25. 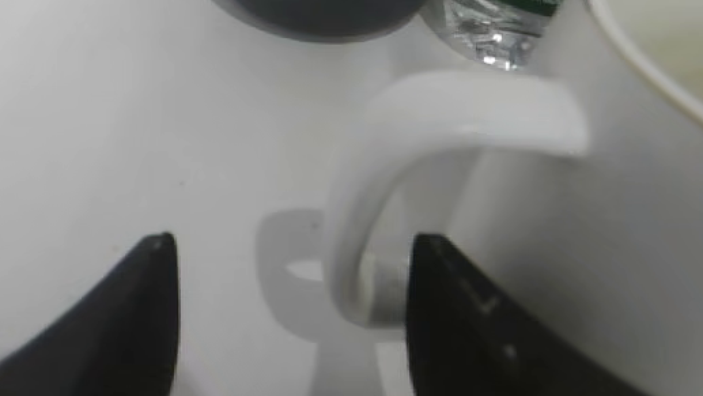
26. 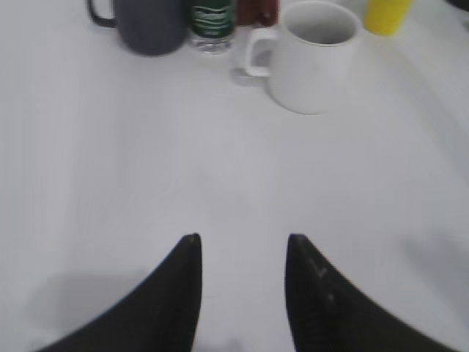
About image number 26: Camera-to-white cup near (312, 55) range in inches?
The depth is 13.6 inches.
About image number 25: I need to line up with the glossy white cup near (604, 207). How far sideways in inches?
Estimate: 1.7 inches to the right.
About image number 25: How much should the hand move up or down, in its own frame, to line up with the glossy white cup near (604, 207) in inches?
1.0 inches up.
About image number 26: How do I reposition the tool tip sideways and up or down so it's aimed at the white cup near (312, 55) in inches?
Move 2.8 inches to the right and 1.8 inches up to align with the white cup near (312, 55).
